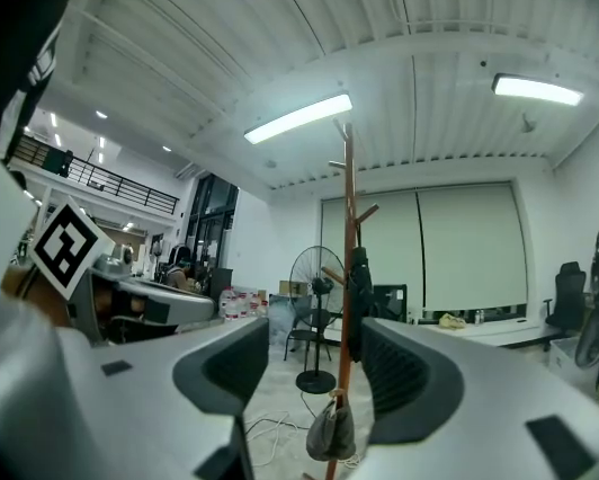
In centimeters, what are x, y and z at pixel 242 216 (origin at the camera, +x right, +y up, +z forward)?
(-148.0, 59.3, 431.5)

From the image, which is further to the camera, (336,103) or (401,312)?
(401,312)

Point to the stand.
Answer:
(347,285)

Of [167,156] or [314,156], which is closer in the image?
[314,156]

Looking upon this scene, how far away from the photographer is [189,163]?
637.3 centimetres

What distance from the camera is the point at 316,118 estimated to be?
4.607 ft

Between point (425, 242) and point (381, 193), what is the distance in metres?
1.15

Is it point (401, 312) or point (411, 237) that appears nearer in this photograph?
point (401, 312)

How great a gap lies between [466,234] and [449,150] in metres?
1.32

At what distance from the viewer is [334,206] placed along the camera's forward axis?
10.573 feet

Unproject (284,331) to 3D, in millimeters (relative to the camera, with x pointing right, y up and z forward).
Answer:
(-239, -1367, 2377)

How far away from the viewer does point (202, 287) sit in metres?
2.81

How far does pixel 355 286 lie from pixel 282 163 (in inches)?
110.81

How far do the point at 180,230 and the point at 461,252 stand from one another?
8.77 meters

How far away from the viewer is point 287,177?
10.530 ft

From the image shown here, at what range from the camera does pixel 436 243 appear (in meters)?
2.17

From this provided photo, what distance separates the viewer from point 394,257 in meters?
2.49

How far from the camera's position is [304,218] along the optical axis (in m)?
3.31
